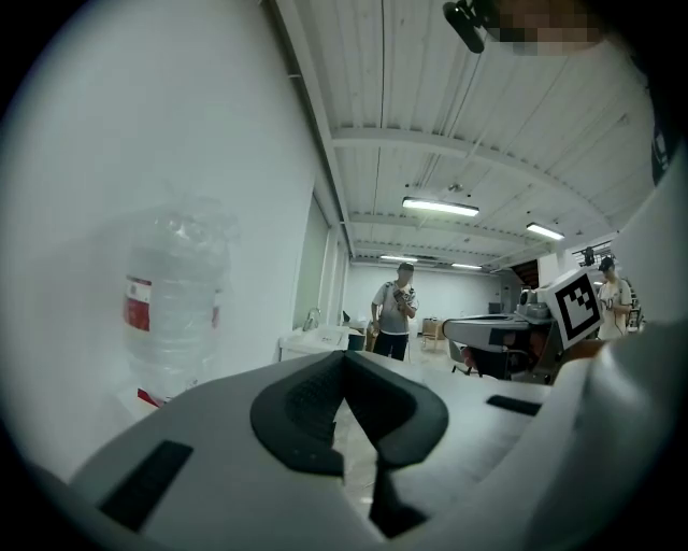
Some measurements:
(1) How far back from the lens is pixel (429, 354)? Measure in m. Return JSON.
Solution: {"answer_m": 3.79}
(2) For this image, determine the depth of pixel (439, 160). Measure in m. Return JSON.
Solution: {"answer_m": 1.62}
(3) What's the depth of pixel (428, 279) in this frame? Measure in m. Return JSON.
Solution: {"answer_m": 5.13}
